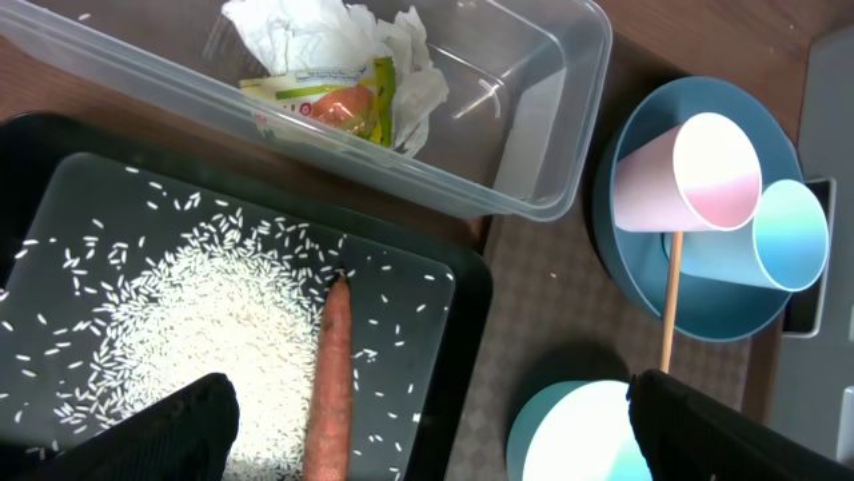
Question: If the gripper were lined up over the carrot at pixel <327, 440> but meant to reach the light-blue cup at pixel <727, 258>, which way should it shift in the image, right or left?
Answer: Right.

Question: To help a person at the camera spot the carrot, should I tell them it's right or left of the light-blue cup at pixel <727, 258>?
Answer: Left.

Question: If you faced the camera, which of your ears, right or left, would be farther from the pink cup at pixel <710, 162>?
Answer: Right.

